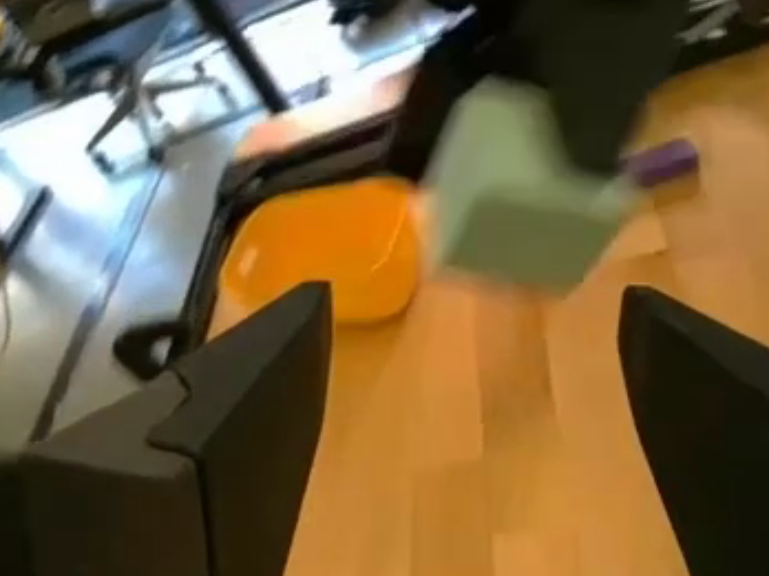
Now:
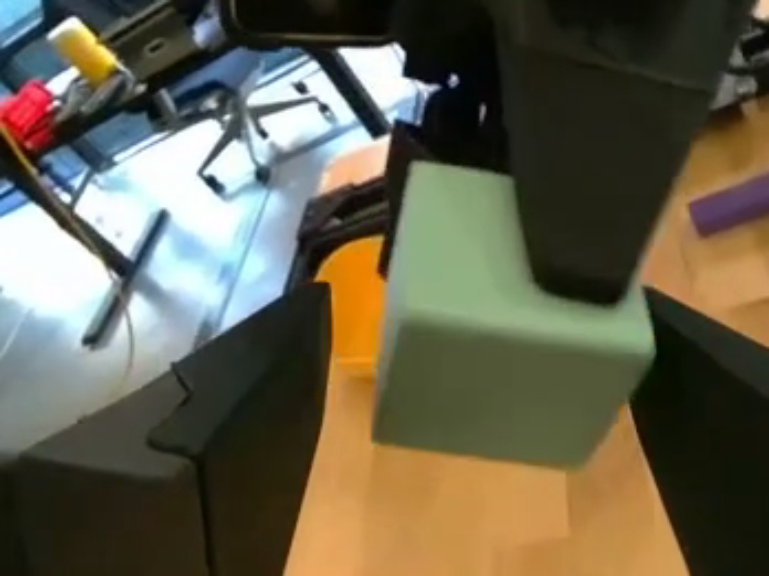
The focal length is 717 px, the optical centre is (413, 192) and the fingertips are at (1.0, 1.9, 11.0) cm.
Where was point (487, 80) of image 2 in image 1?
[500, 19]
